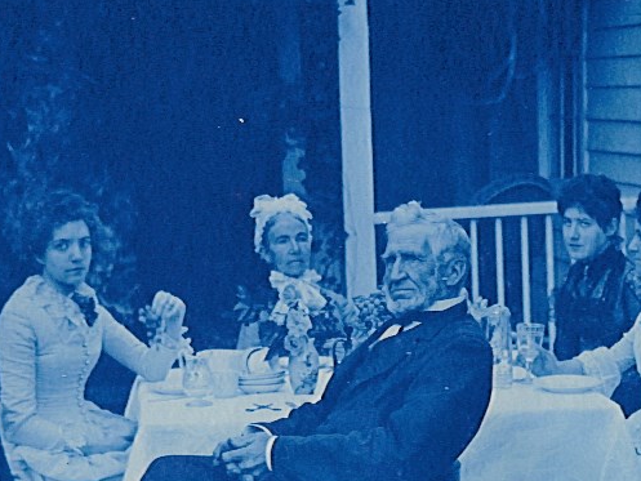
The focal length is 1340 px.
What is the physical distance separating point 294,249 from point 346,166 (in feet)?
4.77

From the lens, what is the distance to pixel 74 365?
428 cm

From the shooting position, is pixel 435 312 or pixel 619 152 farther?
pixel 619 152

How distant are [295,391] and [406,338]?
66cm

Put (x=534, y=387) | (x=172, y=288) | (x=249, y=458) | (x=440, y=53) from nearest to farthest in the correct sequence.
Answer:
1. (x=249, y=458)
2. (x=534, y=387)
3. (x=172, y=288)
4. (x=440, y=53)

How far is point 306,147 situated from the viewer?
609cm

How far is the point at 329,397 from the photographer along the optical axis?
3549mm

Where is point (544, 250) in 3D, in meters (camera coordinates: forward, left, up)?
(6.63, -1.12, -0.05)

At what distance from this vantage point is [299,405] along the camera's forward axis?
378 cm

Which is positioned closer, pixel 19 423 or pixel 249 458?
pixel 249 458

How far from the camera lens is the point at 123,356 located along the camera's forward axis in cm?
443

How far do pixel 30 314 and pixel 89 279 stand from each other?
1811 millimetres

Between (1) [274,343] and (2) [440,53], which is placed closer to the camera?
(1) [274,343]

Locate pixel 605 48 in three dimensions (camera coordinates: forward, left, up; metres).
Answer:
(6.77, -1.46, 0.99)

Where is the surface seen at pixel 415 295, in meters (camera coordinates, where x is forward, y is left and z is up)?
(3.35, -0.24, -0.14)

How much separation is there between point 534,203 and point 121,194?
1.91 meters

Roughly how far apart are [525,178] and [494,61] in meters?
1.18

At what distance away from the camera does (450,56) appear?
24.1 feet

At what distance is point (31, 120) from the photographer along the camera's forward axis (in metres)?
5.81

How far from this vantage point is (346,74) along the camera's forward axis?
6.03 meters

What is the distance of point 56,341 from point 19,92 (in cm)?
189

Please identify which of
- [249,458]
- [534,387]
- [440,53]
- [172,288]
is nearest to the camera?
[249,458]

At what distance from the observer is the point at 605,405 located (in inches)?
146
